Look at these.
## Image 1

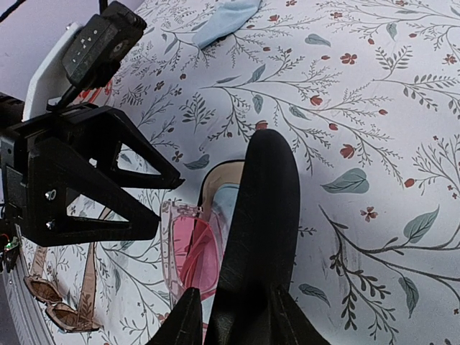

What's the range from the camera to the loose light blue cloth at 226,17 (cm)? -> 29.7 cm
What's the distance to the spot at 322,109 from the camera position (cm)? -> 19.1 cm
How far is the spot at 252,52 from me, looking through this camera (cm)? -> 25.6 cm
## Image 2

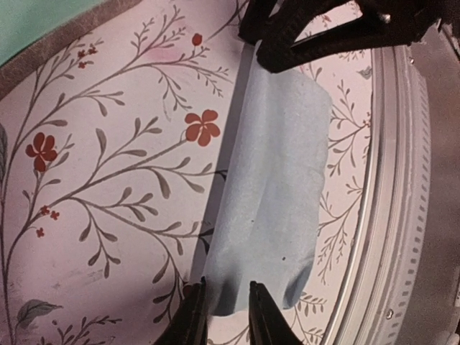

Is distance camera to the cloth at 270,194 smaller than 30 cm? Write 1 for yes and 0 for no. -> 1
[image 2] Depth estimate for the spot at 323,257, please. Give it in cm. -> 13.6 cm
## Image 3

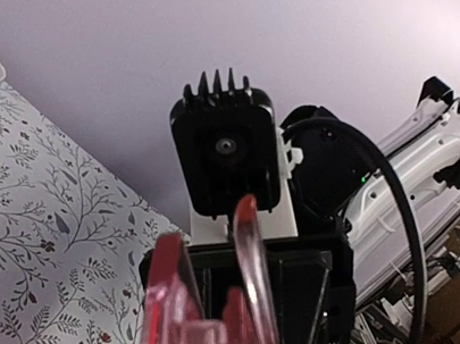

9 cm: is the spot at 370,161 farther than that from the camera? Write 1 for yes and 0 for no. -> 1
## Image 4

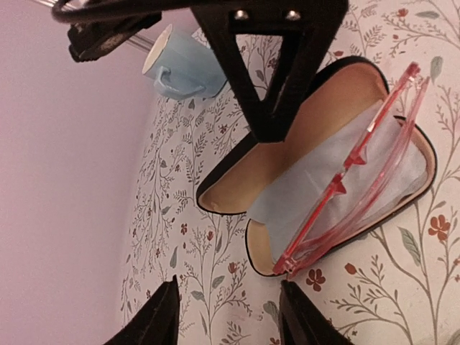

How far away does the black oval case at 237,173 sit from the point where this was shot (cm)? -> 16.8 cm
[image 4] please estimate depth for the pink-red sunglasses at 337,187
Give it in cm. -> 13.9 cm
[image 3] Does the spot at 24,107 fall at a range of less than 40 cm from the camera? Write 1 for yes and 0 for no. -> 0
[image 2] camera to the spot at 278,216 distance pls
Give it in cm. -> 12.1 cm
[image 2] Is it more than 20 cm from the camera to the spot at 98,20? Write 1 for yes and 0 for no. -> 0
